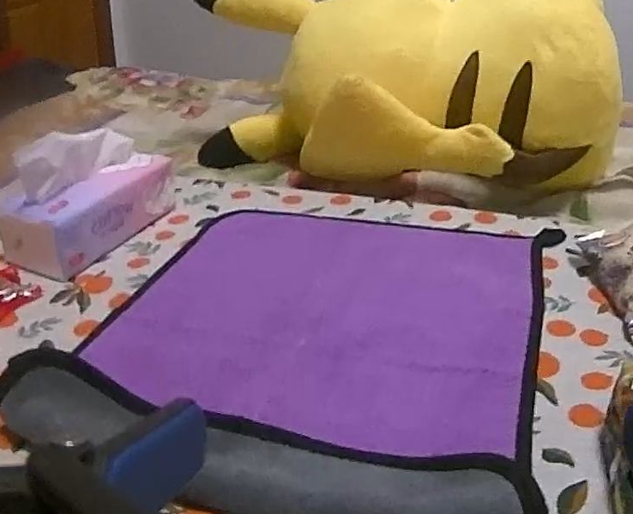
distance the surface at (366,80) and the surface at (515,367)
The vector from the surface at (366,80) to the surface at (515,367) has a length of 12.7 inches.
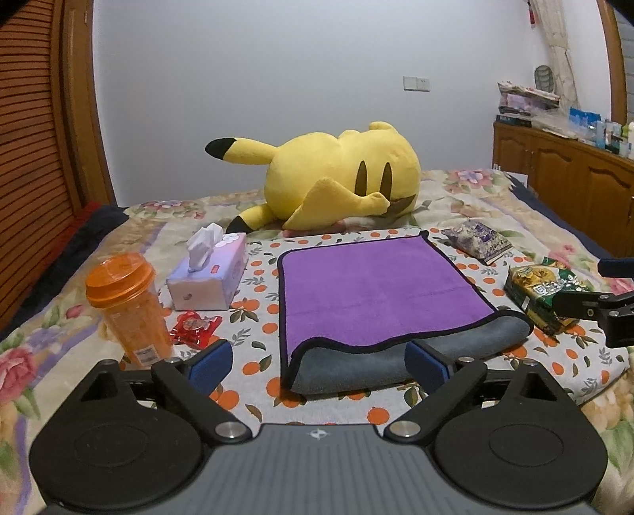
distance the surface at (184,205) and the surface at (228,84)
The vector from the surface at (184,205) to the surface at (228,84) has a length of 38.2 inches.
